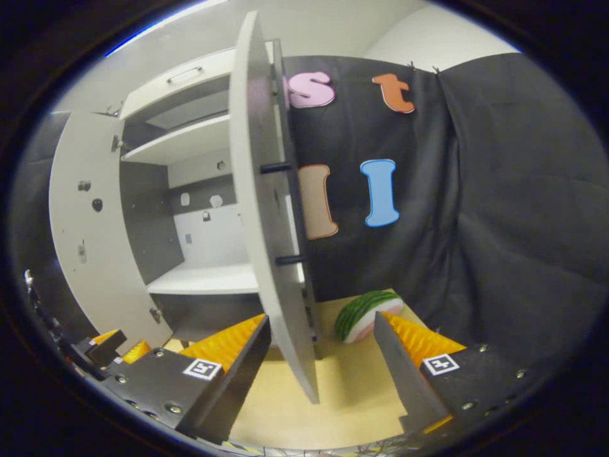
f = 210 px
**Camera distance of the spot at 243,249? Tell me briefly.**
The z-distance from the camera to the spot at 243,249 is 69.9cm.

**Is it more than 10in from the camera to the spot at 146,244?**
yes

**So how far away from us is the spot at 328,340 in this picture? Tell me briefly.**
From the lens, the spot at 328,340 is about 59.2cm away.

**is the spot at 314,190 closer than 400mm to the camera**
no

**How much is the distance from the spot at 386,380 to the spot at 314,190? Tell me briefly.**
Going straight from the spot at 386,380 to the spot at 314,190 covers 75.5cm.

